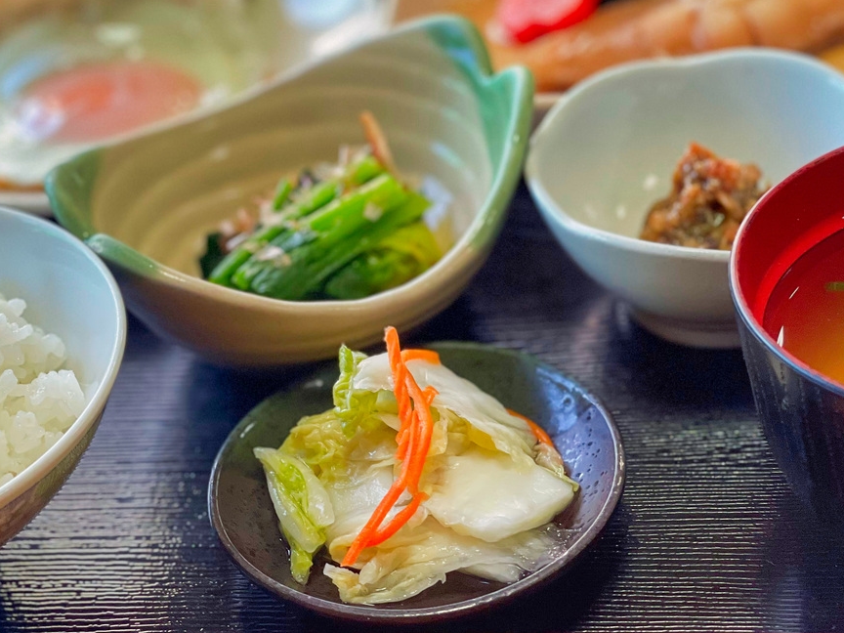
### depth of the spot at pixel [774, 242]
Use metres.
0.369

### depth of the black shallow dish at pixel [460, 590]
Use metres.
0.361

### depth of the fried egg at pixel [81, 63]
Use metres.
0.566

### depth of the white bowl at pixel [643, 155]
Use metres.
0.461

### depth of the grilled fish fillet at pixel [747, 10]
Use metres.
0.507

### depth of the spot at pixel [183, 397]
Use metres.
0.425

